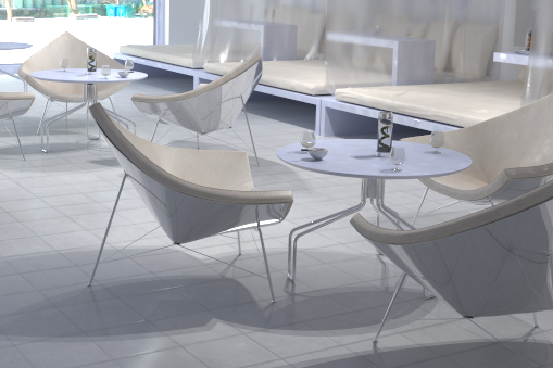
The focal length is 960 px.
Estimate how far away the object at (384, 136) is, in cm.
408.3
